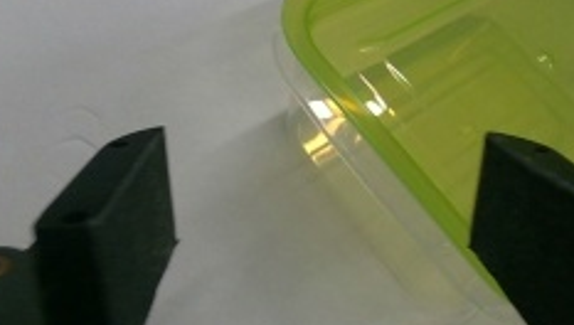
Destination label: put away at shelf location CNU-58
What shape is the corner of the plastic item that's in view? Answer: The corner is rounded.
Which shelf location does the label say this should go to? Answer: It should go to shelf location CNU-58.
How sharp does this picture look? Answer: Slightly soft and grainy
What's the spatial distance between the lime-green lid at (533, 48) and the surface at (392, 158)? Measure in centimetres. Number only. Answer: 14.2
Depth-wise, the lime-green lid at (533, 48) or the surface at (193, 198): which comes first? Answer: surface at (193, 198)
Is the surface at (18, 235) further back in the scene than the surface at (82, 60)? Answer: No.
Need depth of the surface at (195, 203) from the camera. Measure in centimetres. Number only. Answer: 15.8
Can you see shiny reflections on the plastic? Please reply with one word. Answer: Yes
